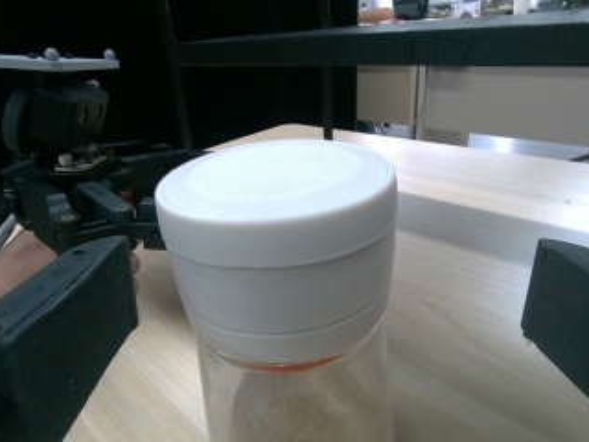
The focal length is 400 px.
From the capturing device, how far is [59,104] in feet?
0.56

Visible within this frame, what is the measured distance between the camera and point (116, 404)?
216mm

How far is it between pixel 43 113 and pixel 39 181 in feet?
0.10

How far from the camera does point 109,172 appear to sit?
0.654 feet

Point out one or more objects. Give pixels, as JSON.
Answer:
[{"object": "white-lidded jar", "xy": [277, 267]}]

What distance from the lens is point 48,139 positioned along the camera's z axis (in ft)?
0.58

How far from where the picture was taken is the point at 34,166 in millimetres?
179

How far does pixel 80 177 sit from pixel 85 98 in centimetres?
3.7

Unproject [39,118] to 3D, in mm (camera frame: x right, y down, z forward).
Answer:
(-111, -45, 172)

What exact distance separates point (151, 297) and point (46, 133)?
16.1 centimetres

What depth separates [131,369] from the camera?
0.779 feet

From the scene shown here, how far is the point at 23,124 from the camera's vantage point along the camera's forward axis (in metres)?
0.17

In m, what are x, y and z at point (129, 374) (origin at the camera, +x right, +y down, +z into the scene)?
(-0.097, 0.091, 0.234)

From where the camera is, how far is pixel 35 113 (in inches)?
6.75
